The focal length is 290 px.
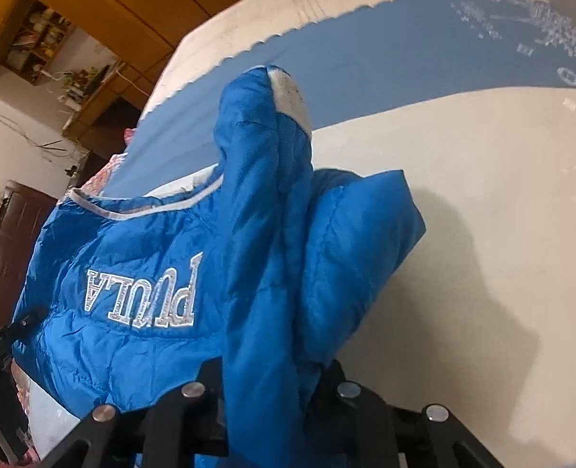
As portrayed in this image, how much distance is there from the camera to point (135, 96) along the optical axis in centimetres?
209.0

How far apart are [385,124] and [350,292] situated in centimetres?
24.2

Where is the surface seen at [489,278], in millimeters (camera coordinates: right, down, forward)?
(149, 28, 180)

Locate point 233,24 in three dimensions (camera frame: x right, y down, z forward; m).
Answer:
(-0.131, -0.571, 0.643)

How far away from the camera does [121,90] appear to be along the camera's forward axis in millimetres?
2009

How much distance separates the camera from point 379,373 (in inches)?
7.56

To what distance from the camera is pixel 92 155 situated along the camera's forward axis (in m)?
2.306

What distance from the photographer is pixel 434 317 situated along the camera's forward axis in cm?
19.1

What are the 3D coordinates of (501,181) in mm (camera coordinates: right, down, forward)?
(179, -50, 200)

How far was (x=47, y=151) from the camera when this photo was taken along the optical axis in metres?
2.145

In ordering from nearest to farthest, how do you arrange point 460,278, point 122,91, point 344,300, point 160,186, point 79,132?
point 344,300 → point 460,278 → point 160,186 → point 122,91 → point 79,132

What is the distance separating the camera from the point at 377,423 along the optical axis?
0.061m

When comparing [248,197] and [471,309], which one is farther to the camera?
[471,309]

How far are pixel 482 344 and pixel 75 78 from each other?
3.654 meters

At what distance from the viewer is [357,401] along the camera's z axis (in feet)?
0.234

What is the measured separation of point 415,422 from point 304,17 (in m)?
0.628

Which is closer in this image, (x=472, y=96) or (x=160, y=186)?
(x=472, y=96)

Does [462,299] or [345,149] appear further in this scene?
[345,149]

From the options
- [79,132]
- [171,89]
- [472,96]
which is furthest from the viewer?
[79,132]

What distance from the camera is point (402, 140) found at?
0.859ft

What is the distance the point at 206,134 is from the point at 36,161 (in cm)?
284.5

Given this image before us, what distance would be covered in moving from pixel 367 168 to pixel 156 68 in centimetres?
227.7

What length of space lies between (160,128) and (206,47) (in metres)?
0.301
